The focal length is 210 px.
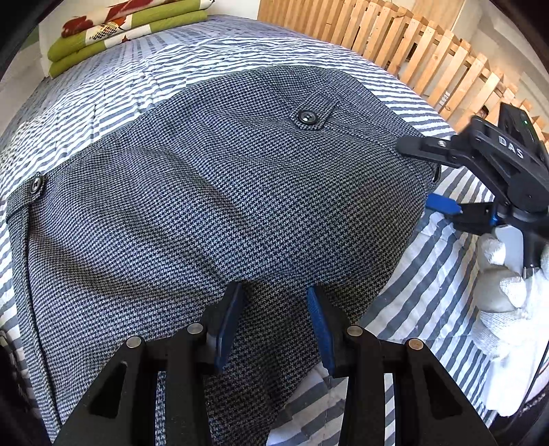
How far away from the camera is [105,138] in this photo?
132 millimetres

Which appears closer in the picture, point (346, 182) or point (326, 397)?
point (326, 397)

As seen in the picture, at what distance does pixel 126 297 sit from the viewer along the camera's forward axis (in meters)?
0.09

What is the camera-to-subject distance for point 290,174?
0.12 m

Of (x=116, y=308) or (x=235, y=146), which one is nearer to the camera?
(x=116, y=308)

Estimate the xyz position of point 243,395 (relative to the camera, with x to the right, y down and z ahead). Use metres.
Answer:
(-0.015, 0.077, 0.078)

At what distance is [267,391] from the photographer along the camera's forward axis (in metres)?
0.08

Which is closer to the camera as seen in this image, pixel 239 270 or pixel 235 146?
pixel 239 270

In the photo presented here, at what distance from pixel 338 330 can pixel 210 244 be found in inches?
3.02

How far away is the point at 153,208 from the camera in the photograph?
115 mm

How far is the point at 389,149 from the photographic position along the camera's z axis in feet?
0.47

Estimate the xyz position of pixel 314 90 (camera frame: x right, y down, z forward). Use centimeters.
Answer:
(4.0, -14.4, 17.4)

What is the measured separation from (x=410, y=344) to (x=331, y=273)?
5.8cm

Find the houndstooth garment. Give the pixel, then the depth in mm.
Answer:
(219, 191), 123 mm

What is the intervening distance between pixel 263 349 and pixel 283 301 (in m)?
0.03

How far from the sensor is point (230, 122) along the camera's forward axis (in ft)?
0.49

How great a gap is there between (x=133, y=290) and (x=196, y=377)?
0.225 ft

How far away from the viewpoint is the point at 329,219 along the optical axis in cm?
11.2
